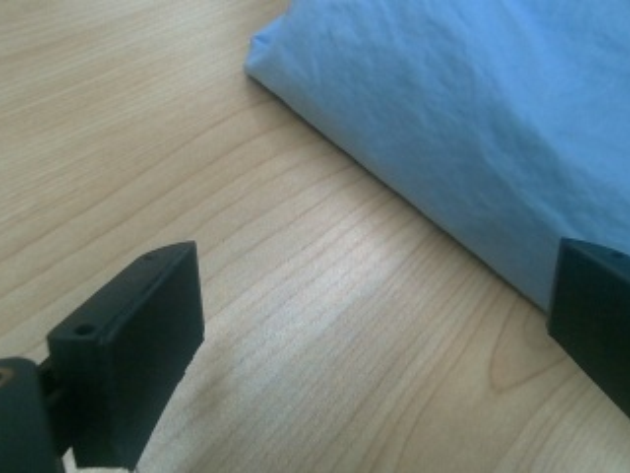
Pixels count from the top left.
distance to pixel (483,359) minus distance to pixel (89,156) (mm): -22
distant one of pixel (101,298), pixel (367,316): pixel (367,316)
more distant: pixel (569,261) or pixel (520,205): pixel (520,205)
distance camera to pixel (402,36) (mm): 125
